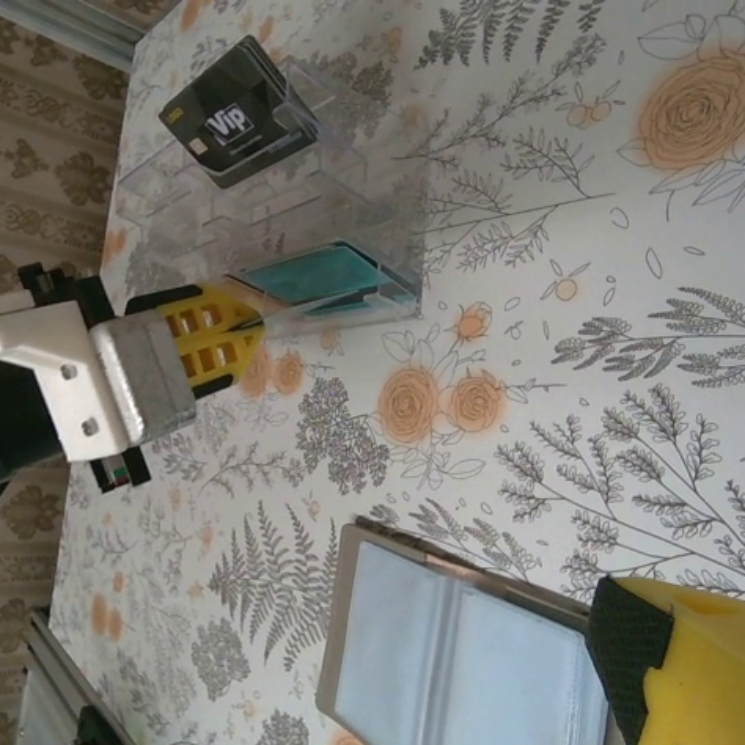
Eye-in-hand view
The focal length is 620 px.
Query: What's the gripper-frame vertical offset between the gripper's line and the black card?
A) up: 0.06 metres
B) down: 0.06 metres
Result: A)
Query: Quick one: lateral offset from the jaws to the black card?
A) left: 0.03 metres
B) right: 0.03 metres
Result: A)
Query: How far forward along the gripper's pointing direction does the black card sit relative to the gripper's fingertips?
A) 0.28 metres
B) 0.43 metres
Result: A)
